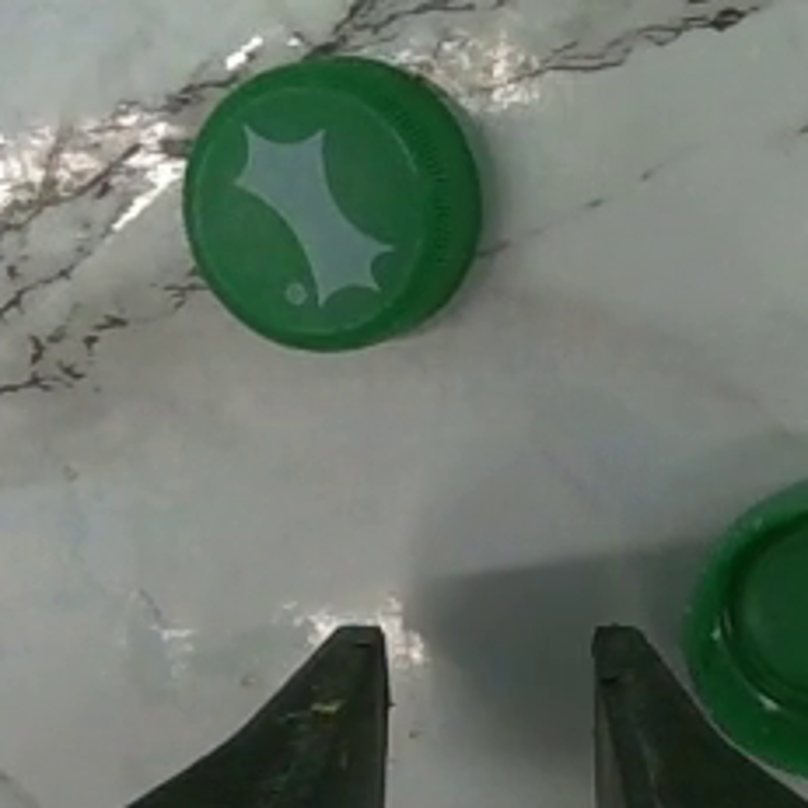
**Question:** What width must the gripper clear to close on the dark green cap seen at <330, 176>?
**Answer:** About 0.030 meters.

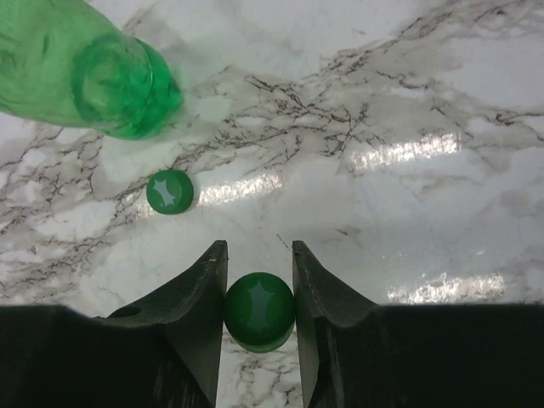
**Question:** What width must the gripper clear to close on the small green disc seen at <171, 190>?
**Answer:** About 0.031 meters.

